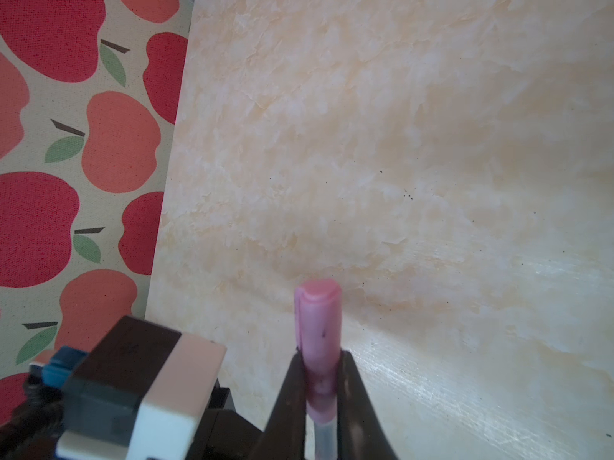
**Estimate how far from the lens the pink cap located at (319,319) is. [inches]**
3 inches

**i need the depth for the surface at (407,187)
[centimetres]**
26 centimetres

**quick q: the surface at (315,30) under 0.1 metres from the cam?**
No

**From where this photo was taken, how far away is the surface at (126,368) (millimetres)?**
99 millimetres

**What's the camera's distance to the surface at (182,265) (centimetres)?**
51 centimetres

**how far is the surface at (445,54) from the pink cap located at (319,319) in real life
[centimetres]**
28 centimetres

